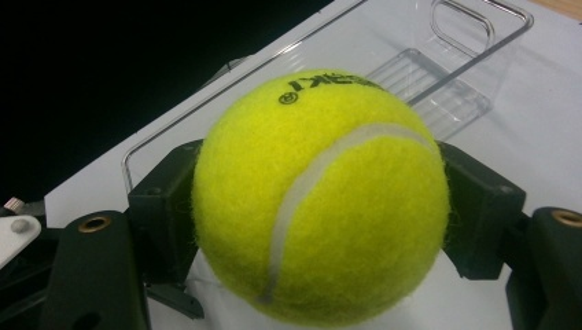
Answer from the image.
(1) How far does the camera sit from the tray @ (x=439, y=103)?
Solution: 240mm
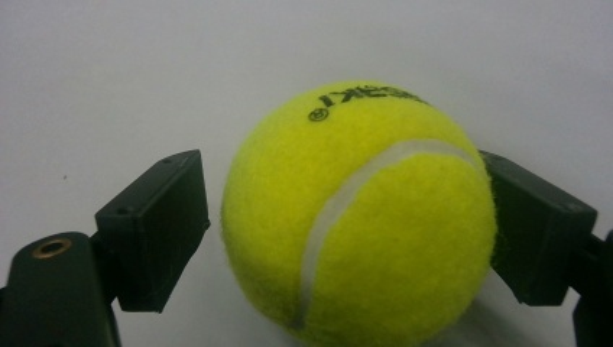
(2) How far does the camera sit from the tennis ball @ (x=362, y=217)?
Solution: 58mm
